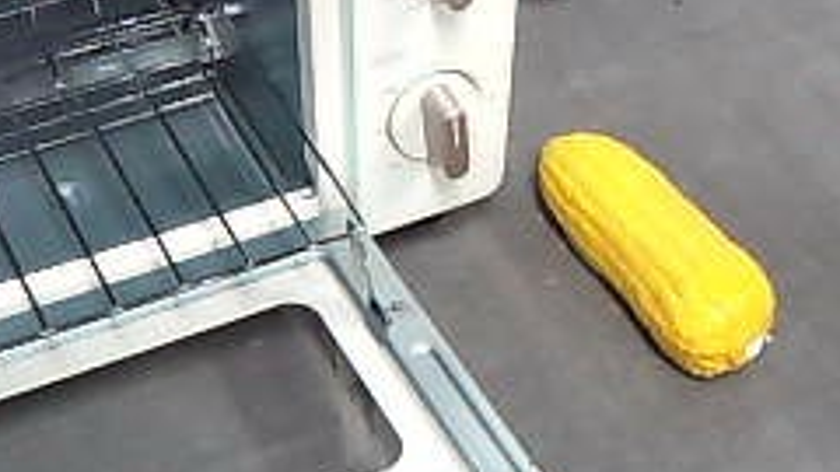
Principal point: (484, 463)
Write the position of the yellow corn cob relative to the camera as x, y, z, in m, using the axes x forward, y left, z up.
(0.595, -0.065, 0.079)
